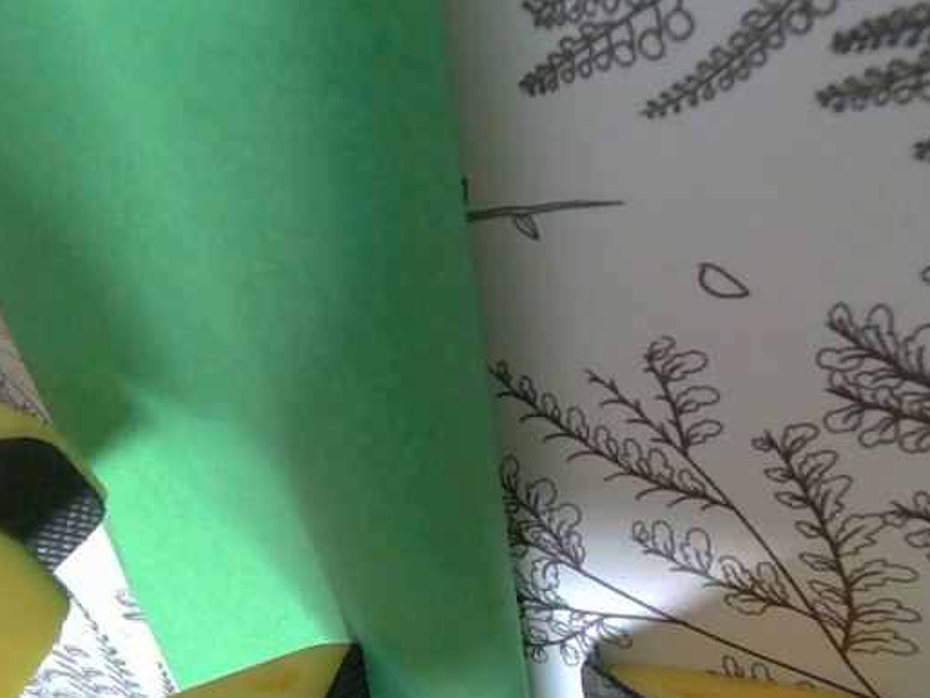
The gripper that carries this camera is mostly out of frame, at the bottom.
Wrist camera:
Find the depth of the paper @ x=780, y=374. Tell me briefly.
Around 0.059 m.
Sideways distance, fingertips to the paper @ x=780, y=374? Tell me briefly.
Something like 0.023 m right.
Is the green sheet @ x=194, y=167 less than 0.1 m from the gripper's fingertips? Reply YES or NO.
YES
